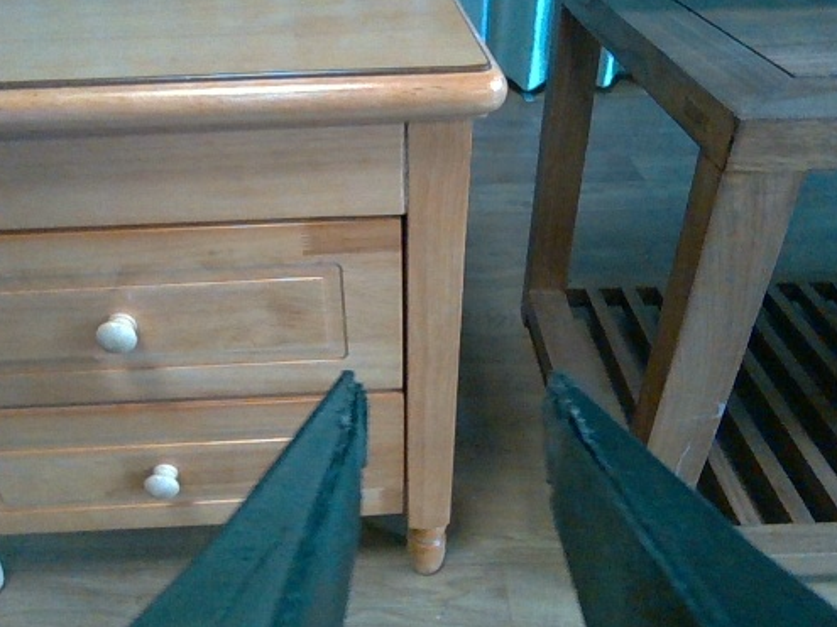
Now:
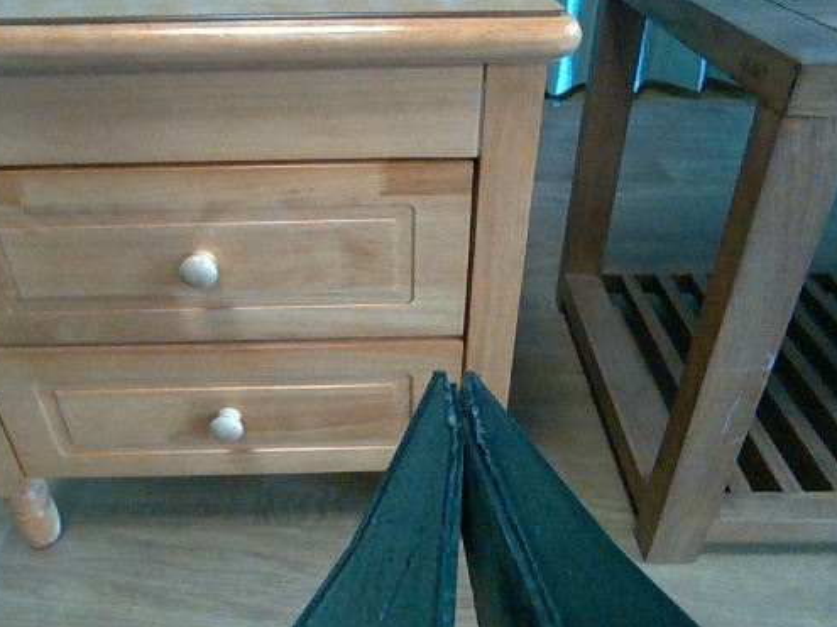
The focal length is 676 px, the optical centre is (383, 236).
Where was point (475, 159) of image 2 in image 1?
[403, 216]
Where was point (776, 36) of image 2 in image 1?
[719, 79]
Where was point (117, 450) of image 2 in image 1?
[52, 507]
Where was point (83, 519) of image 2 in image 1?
[27, 567]
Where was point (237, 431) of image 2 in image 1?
[173, 489]
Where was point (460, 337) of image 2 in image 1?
[399, 389]
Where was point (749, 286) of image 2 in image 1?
[695, 339]
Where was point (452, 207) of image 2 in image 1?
[381, 264]
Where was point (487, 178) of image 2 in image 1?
[416, 235]
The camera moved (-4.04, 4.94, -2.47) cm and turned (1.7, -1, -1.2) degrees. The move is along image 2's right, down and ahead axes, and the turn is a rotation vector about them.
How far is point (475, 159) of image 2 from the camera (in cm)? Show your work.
Match in image 1: (403, 216)
Lens distortion: small
Corrected for the turn = (403, 216) rotated by (-1.7, 1, 1.2) degrees = (415, 237)
Disparity in y = 237 - 159 = 78 px
Pixels from centre = 237 - 236 = 1 px
Depth = (focal length * move down - pixels from centre * move ahead) / disparity = (676 * 4.94 - 1 * (-2.47)) / 78 = (3339.44 - (-2.47)) / 78 = 3341.91 / 78 = 42.8 cm
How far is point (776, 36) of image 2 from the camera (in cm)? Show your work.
Match in image 1: (719, 79)
Lens distortion: small
Corrected for the turn = (719, 79) rotated by (-1.7, 1, 1.2) degrees = (735, 106)
Disparity in y = 106 - 36 = 70 px
Pixels from centre = 106 - 236 = -130 px
Depth = (focal length * move down - pixels from centre * move ahead) / disparity = (676 * 4.94 - (-130) * (-2.47)) / 70 = (3339.44 - 321.1) / 70 = 3018.34 / 70 = 43.1 cm
